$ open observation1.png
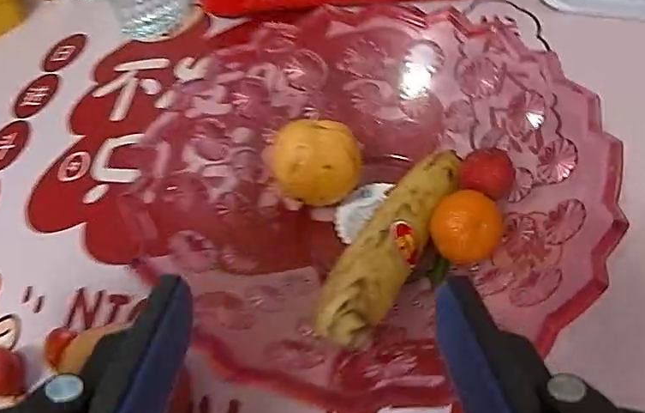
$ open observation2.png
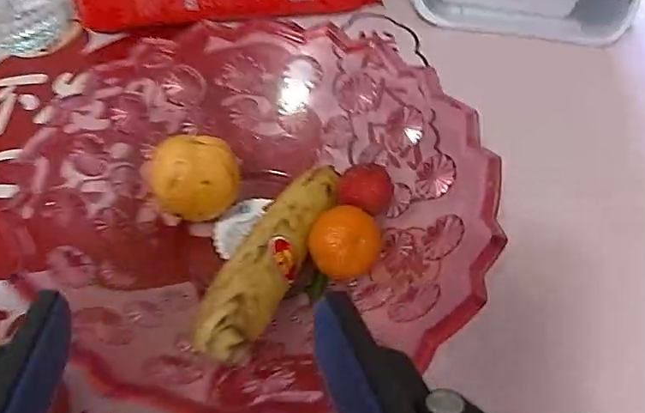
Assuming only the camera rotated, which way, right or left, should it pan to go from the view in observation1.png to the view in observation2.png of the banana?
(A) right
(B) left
A
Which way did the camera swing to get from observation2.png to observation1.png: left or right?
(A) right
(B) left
B
